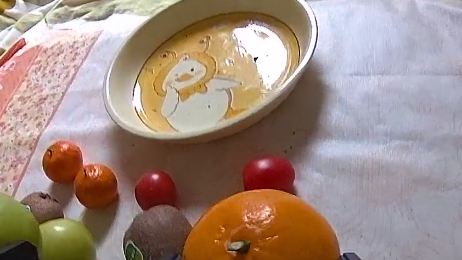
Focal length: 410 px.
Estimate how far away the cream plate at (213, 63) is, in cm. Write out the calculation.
True span: about 19.5 cm
Opposite edges: (110, 115), (313, 13)
Span in pixels = sqrt((313 - 110)^2 + (115 - 13)^2) = 227 px
Distance from the camera = focal length * true span / span in pixels = 410 * 19.5 / 227 = 35.2 cm
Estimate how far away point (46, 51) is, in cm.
50.2
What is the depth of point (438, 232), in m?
0.24
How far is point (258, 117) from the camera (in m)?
0.31
